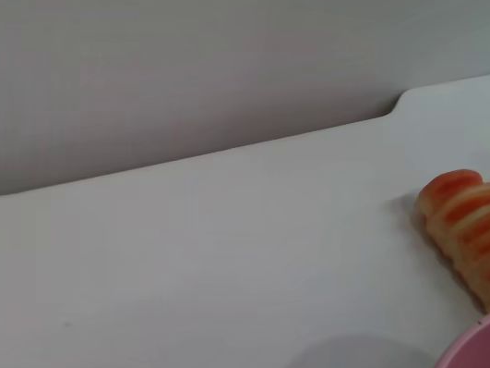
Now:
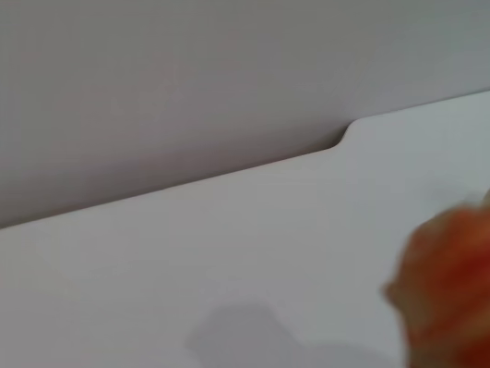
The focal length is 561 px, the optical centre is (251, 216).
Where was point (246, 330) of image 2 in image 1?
[307, 279]
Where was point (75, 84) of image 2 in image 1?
[153, 43]
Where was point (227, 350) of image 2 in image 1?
[290, 296]
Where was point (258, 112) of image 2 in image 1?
[316, 78]
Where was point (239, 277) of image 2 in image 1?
[299, 232]
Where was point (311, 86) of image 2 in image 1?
[367, 54]
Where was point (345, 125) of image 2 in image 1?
[397, 94]
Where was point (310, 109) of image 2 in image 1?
[364, 77]
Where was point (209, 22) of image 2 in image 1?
out of view
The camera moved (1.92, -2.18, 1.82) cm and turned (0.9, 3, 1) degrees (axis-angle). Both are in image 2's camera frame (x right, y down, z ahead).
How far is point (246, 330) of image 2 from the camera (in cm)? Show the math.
Match in image 1: (307, 279)
Lens distortion: small
Without the rotation = (307, 279) rotated by (-0.9, -3, -1) degrees = (279, 287)
Parallax in y = 287 - 330 = -43 px
Pixels from centre = 287 - 216 = 71 px
Depth = (focal length * move down - pixels from centre * move ahead) / parallax = (561 * (-2.18) - 71 * 1.82) / (-43) = (-1222.98 - 129.22) / (-43) = -1352.2 / (-43) = 31.4 cm
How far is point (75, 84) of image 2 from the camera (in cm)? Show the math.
Match in image 1: (153, 43)
Lens distortion: small
Without the rotation = (153, 43) rotated by (-0.9, -3, -1) degrees = (120, 53)
Parallax in x = 120 - 75 = 45 px
Pixels from centre = 120 - 251 = -131 px
Depth = (focal length * move right - pixels from centre * move ahead) / parallax = (561 * 1.92 - (-131) * 1.82) / 45 = (1077.12 - (-238.42)) / 45 = 1315.54 / 45 = 29.2 cm
